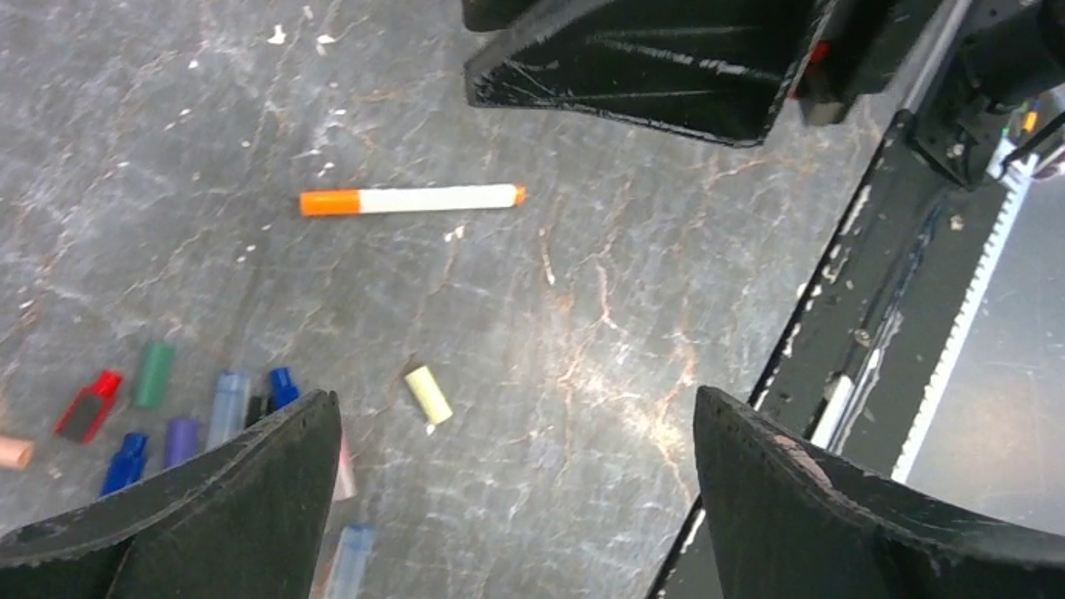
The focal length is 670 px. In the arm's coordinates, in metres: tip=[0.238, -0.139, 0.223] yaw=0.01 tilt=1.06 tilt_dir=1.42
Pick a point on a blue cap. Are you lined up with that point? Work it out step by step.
Blue cap: pixel (283, 374)
Where the gripper would land if lowered straight down: (405, 417)
Offset right in the image ≈ -0.063 m
Offset up in the image ≈ 0.021 m
Image right, in the arm's axes = (cos(yaw), sin(yaw)) = (cos(0.01), sin(0.01)) = (1.000, 0.010)
Image up, in the arm's axes = (-sin(yaw), cos(yaw)) = (-0.010, 1.000)
Move = offset right · image right + offset up · image up = -0.063 · (1.000, 0.010) + 0.021 · (-0.010, 1.000) = (-0.063, 0.020) m
New position = tip + move = (0.238, -0.139) + (-0.063, 0.020) = (0.175, -0.119) m
Length of the move = √((-0.063)² + 0.020²) = 0.066 m
Lined up (within 0.02 m)? 0.066 ≥ 0.02, so no
